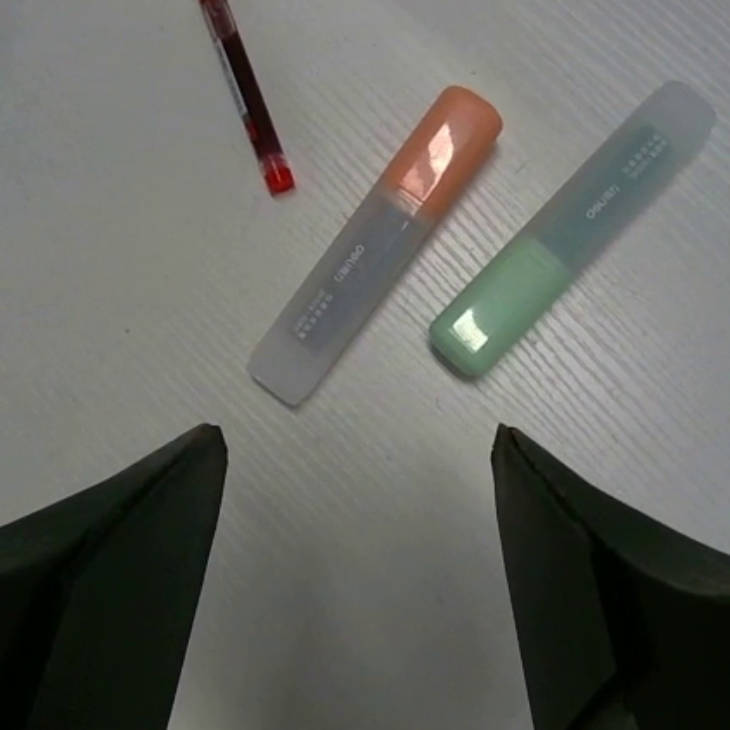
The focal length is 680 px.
In which lateral direction, left or right, does the red pen at (234, 64) sit relative to the gripper?
Answer: left
If we only count the gripper's forward direction, how far is the red pen at (234, 64) from the fingertips in centimeters?
Answer: 15.3 centimetres
